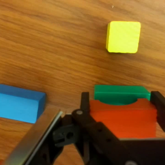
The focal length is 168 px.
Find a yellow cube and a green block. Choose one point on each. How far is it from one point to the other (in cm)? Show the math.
Yellow cube: pixel (124, 37), depth ~ 16.3 cm
Green block: pixel (120, 89), depth ~ 18.5 cm
Offset in the image plane ~ 5.2 cm
Depth offset = 18.5 - 16.3 = 2.2 cm
Straight-line distance = sqrt(offset in the image plane**2 + depth offset**2) = sqrt(5.2**2 + 2.2**2) = 5.6 cm
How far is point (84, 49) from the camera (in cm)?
19.6
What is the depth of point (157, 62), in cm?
19.9
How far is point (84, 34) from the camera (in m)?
0.192
